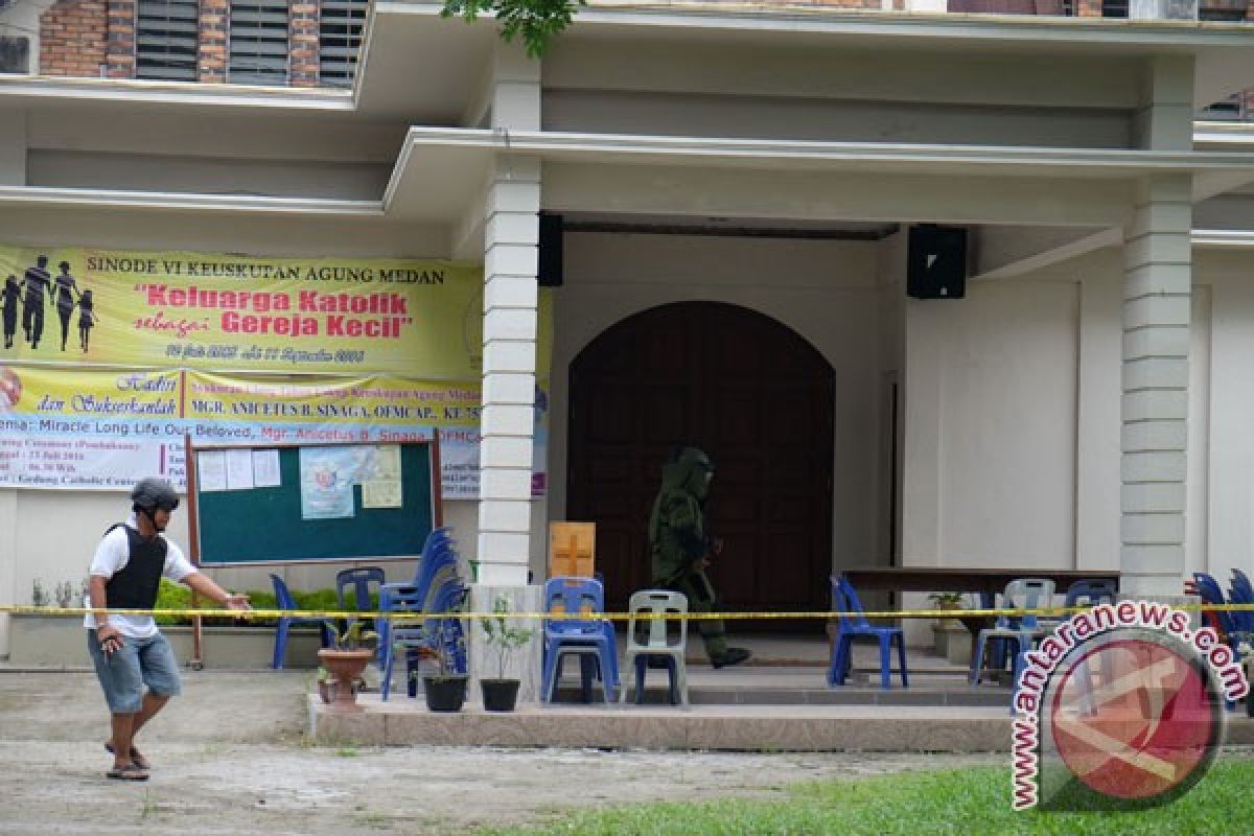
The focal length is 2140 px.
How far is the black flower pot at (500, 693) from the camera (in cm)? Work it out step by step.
Edges: (480, 684), (520, 684)
True size ~ 27.2 cm
Size in pixels = 520 - 480 = 40 px
Depth = focal length * true size / size in pixels = 2140 * 27.2 / 40 = 1455.2 cm
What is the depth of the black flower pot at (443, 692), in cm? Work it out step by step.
Edges: (424, 694), (466, 694)
True size ~ 27.7 cm
Size in pixels = 466 - 424 = 42 px
Depth = focal length * true size / size in pixels = 2140 * 27.7 / 42 = 1411.4 cm
